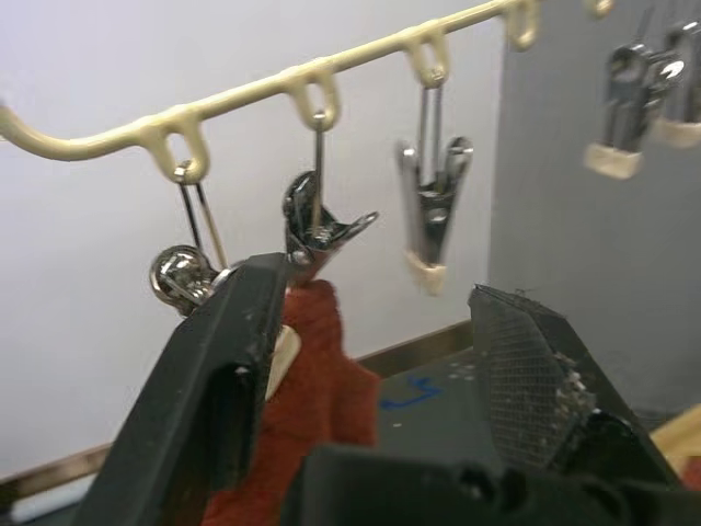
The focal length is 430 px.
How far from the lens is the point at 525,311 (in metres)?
0.09

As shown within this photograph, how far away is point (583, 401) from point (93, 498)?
7.0 cm

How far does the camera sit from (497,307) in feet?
0.31

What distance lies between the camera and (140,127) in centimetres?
13.6

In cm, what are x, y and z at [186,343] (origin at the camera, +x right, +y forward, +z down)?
(-2.6, 6.9, 1.3)

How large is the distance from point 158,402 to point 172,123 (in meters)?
0.10

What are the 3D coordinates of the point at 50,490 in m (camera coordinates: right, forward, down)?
(-0.620, 0.885, 0.472)

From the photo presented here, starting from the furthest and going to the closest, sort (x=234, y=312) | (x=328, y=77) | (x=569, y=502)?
1. (x=328, y=77)
2. (x=234, y=312)
3. (x=569, y=502)

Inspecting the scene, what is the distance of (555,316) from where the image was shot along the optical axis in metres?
0.08

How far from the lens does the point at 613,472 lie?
2.51 inches

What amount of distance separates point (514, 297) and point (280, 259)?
0.173 feet

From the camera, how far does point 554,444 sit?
0.07 m

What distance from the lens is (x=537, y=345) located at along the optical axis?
0.252 feet

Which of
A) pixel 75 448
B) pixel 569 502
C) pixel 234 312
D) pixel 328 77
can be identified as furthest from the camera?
pixel 75 448

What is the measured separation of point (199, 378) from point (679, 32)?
0.732ft

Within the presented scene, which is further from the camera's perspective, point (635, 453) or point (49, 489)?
point (49, 489)

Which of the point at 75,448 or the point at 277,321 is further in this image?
the point at 75,448

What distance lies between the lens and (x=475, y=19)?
0.621 feet

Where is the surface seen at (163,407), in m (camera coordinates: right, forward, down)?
(-0.027, 0.061, 0.021)

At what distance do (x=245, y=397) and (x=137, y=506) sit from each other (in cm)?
2.0

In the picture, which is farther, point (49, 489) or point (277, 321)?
point (49, 489)

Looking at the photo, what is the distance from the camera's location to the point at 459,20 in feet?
0.59
